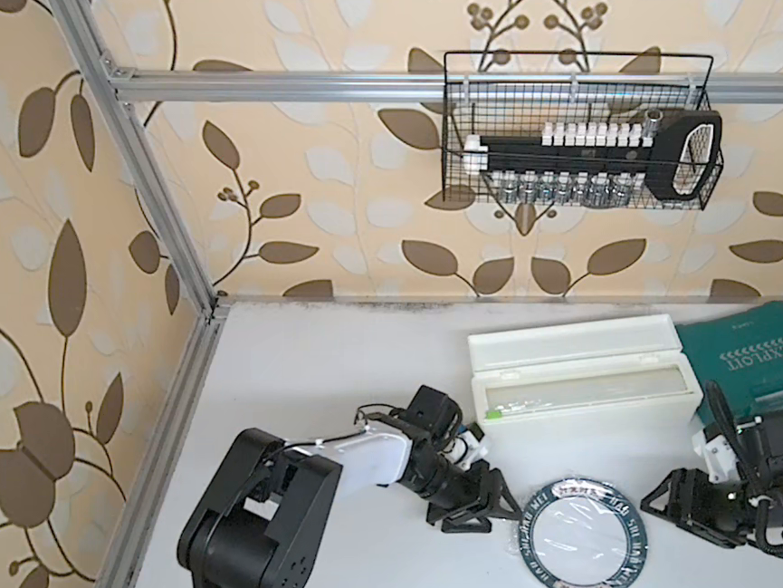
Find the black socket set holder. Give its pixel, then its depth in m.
(676, 155), 0.855 m
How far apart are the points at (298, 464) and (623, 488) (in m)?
0.55
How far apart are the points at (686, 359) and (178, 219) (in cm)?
87.4
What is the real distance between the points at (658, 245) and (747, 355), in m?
0.25
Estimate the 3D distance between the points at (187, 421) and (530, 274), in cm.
64.4
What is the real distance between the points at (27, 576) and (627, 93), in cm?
98.8
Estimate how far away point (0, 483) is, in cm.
75.2
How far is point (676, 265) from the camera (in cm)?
121.2
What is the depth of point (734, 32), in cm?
88.8
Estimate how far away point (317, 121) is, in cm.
99.9
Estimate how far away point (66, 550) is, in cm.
87.6
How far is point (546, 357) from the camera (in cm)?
104.8
